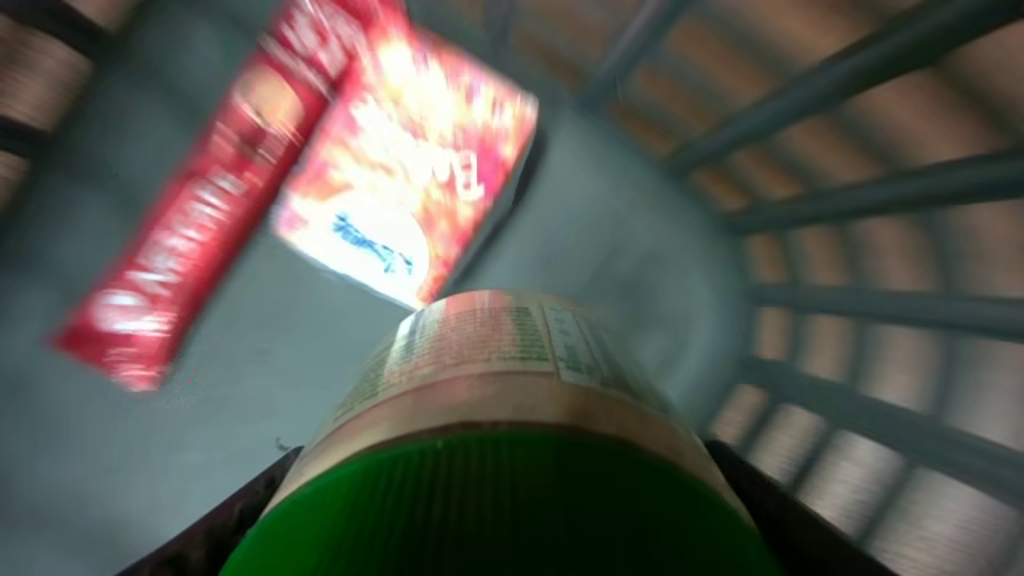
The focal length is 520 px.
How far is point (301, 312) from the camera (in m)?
0.181
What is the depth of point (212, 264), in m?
0.173
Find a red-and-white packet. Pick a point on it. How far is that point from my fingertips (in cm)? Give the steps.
Where the fingertips would meet: at (509, 472), depth: about 9.5 cm
Red-and-white packet: at (122, 335), depth: about 17.4 cm
Ahead = object depth - fingertip depth = 17.4 - 9.5 = 7.9 cm
Right of the fingertips: about -13.2 cm
Down from the fingertips: about -1.8 cm
Total distance = sqrt(ahead^2 + right^2 + down^2) = sqrt(7.9^2 + (-13.2)^2 + (-1.8)^2) = 15.5 cm
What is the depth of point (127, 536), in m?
0.184
